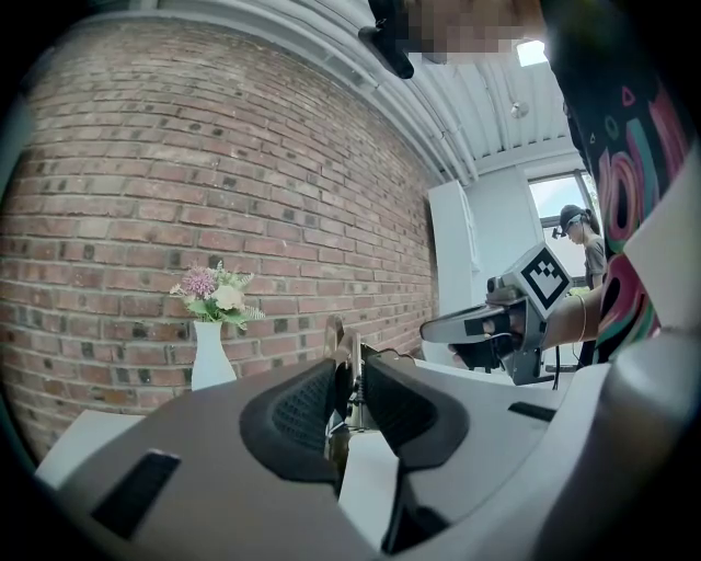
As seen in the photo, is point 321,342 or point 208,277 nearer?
point 208,277

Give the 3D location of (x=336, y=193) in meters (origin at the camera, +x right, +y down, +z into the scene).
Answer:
(-0.054, -0.374, 0.677)

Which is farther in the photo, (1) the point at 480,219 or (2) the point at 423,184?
(1) the point at 480,219

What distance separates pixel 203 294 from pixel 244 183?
0.379m

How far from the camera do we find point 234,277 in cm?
33.8

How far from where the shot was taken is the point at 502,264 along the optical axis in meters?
1.837

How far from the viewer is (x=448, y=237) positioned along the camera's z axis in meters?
1.181

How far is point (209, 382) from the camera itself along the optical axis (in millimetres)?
245

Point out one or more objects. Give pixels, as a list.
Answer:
- wall (164, 185)

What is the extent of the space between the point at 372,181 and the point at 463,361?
0.962m

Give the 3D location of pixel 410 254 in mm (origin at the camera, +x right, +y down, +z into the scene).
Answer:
(415, -162, 1080)

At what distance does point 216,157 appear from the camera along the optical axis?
1.172 feet

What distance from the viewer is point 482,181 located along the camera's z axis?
2019mm

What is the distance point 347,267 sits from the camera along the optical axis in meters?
0.686

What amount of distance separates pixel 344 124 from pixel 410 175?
0.751 meters

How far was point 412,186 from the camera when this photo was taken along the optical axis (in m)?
1.244

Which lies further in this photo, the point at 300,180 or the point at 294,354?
the point at 300,180

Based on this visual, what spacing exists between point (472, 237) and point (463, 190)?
1731mm
